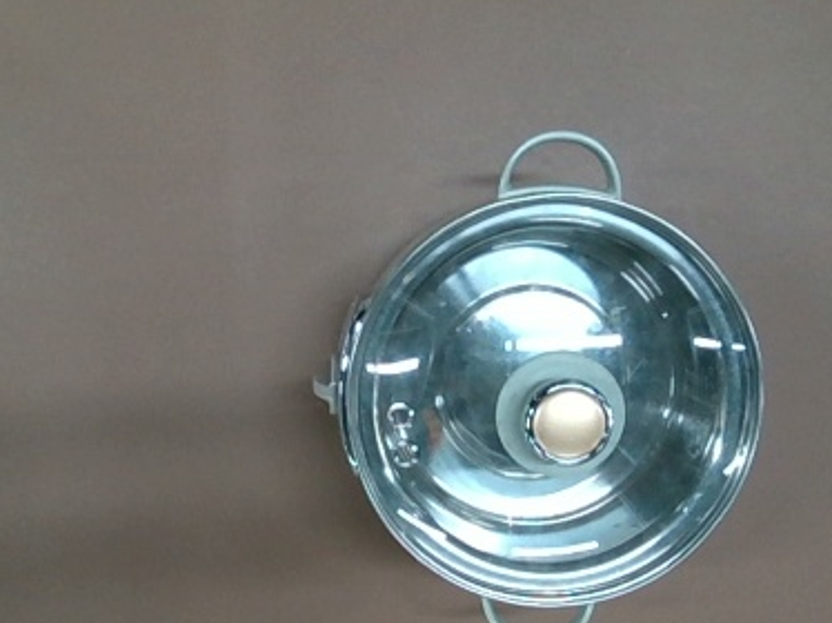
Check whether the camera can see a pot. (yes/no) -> yes
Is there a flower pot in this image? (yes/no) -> no
